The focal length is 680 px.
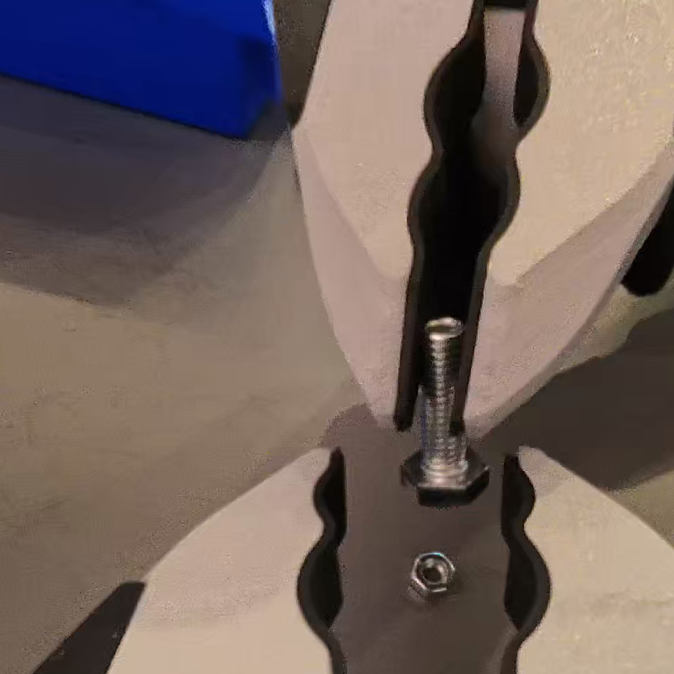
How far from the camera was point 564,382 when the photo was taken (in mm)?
278

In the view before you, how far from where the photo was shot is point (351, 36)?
138mm

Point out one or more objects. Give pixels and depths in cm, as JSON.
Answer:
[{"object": "silver threaded steel bolt", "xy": [439, 396], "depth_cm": 10.9}, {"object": "small silver hex nut", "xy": [431, 575], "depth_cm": 21.2}]

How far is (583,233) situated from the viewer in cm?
10.4

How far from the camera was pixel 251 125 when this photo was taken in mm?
372

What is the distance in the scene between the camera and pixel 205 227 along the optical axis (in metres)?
0.33

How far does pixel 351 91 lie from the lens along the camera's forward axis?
0.13m
